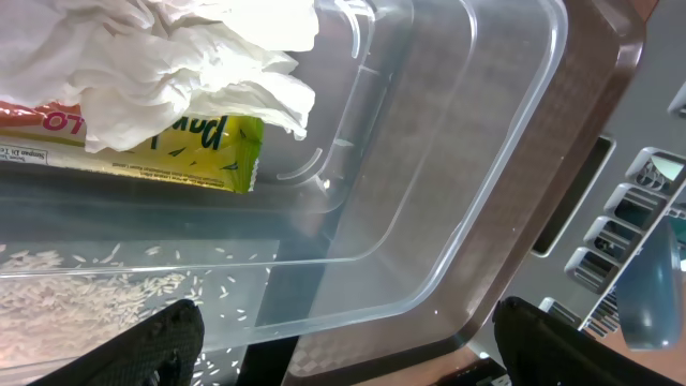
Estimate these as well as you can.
Estimate the distance from the camera to the tub at pixel column 429, row 161. No need to be exact. Reply in plain English. About 27 centimetres from the camera.
Report the depth value at the tissue at pixel column 183, row 54. No need to be exact. Reply in plain English. I'd estimate 12 centimetres.
what is distance of the yellow-green wrapper at pixel column 183, row 145 to the camera
No need to be exact. Reply in plain English. It's roughly 15 centimetres from the lens.
